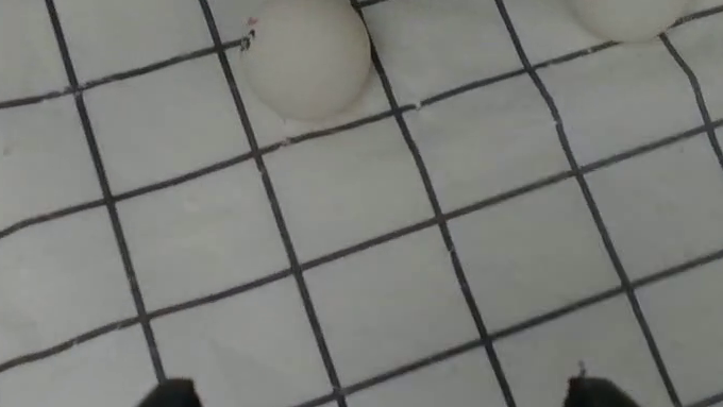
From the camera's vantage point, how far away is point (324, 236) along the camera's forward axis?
299mm

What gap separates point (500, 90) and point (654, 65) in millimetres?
54

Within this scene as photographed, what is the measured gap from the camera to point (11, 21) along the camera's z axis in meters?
0.313

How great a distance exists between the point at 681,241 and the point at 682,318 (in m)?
0.025

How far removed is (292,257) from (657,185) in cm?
12.1

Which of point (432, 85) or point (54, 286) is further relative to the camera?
point (432, 85)

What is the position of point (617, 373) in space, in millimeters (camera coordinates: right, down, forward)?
(78, 52, 293)

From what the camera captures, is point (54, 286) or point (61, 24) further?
point (61, 24)

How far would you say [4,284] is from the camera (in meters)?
0.287

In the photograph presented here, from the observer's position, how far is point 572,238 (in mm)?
305

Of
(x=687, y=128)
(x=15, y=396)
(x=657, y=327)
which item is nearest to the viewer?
(x=15, y=396)

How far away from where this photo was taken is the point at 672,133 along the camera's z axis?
0.318m

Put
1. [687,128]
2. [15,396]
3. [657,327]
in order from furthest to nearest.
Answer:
[687,128]
[657,327]
[15,396]

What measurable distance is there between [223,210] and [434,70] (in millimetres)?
84

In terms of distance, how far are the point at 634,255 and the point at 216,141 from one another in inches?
5.42

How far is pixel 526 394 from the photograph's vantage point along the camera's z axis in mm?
289

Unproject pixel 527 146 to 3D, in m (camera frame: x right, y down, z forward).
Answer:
(0.054, -0.019, 0.313)

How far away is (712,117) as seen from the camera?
321mm

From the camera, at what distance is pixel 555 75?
321 millimetres

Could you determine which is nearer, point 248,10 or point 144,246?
point 144,246

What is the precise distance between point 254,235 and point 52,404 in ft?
0.250

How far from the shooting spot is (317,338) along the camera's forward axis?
0.289m

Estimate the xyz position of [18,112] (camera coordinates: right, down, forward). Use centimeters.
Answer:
(-10.8, -2.9, 30.4)
